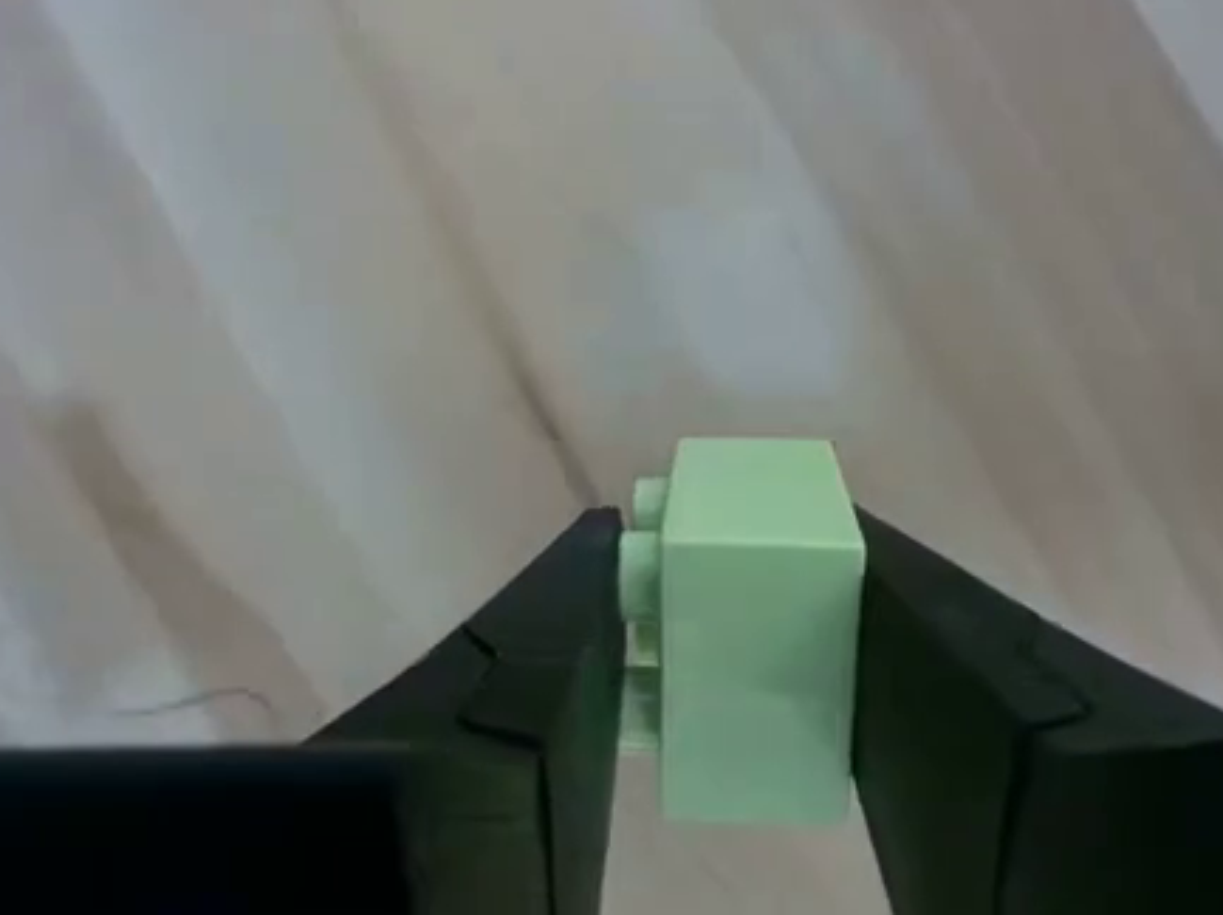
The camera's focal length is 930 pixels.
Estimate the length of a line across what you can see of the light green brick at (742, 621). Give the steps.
Physical span ≈ 4.2 cm
Edges: (742, 439), (742, 823)
Span in the image = 823 - 439 = 384 px
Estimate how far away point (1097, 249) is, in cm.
12.0
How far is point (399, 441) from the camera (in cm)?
15.1
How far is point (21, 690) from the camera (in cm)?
18.2
